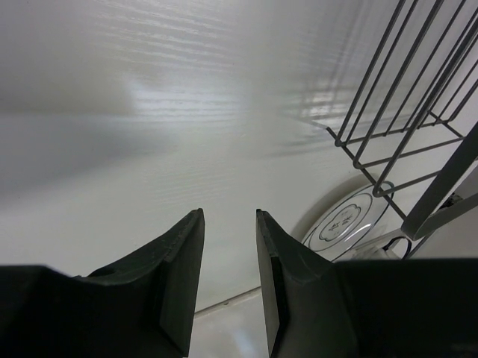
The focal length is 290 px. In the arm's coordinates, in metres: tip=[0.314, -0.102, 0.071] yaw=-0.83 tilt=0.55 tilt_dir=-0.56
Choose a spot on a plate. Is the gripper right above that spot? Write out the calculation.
Plate: at (347, 221)
Spot straight below the gripper: (177, 147)
Error right in the image ≈ 0.234 m
Error up in the image ≈ -0.227 m
Image right, in the arm's axes = (cos(yaw), sin(yaw)) = (cos(-0.83), sin(-0.83)) = (0.675, -0.738)
Image up, in the arm's axes = (-sin(yaw), cos(yaw)) = (0.738, 0.675)
Move = error right × image right + error up × image up = 0.234 × (0.675, -0.738) + (-0.227) × (0.738, 0.675) = (-0.010, -0.326) m
Target = tip + move = (0.314, -0.102) + (-0.010, -0.326) = (0.304, -0.428) m
Distance to move = √((-0.010)² + (-0.326)²) = 0.326 m
Lined up (within 0.02 m)? 0.326 ≥ 0.02, so no
